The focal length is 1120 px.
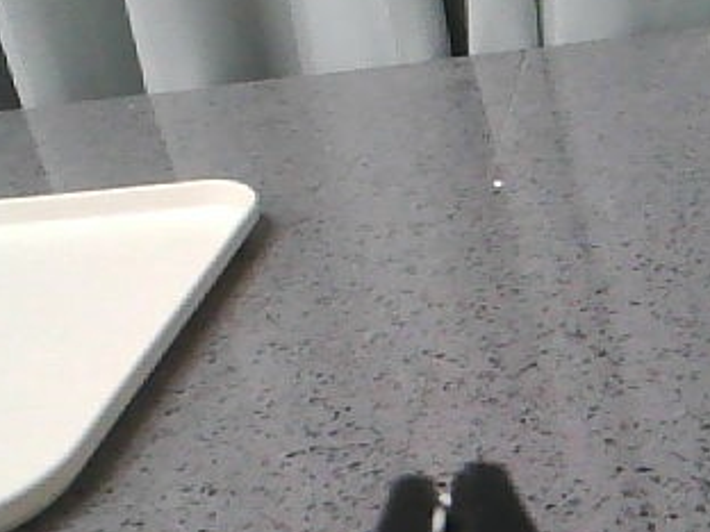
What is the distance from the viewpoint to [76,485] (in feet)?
1.002

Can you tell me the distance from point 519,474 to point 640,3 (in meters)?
0.409

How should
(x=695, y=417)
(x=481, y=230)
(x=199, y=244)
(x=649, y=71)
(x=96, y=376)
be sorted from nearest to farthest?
(x=695, y=417), (x=96, y=376), (x=481, y=230), (x=199, y=244), (x=649, y=71)

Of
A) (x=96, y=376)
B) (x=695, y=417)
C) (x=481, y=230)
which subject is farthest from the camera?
(x=481, y=230)

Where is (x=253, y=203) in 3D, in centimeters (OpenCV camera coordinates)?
(-3.9, -2.4, 43.8)

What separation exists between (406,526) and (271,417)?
221 millimetres

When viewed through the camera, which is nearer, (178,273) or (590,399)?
(590,399)

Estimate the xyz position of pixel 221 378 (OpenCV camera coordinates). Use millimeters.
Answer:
(-40, 34, 344)

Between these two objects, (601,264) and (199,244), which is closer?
(601,264)

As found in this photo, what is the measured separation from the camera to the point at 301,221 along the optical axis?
449 mm

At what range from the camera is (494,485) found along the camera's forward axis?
0.110 m

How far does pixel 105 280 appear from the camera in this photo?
1.392 feet

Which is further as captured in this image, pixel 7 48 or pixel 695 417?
pixel 7 48

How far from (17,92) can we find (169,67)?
106 mm

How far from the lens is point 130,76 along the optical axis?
0.744 metres

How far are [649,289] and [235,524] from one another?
0.148 metres

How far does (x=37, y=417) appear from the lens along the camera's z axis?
34.1 cm

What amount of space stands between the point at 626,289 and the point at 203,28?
40.0 cm

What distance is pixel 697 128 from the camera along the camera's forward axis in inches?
18.10

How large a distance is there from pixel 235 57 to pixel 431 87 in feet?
0.510

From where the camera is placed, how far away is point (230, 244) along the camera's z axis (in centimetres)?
41.0

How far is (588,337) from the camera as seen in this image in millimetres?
322

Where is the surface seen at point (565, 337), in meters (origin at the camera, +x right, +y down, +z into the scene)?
(0.062, 0.021, 0.325)
